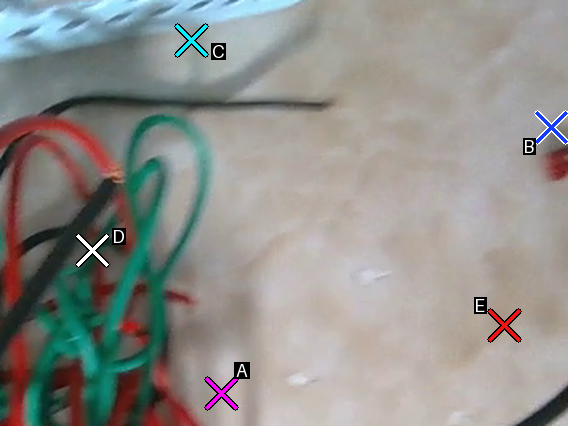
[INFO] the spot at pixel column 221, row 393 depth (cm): 20.1
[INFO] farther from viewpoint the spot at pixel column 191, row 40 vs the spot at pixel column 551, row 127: spot at pixel column 551, row 127
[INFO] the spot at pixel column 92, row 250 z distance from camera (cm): 17.7
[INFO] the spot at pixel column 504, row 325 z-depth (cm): 29.5
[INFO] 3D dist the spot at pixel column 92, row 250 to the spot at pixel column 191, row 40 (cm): 8.7
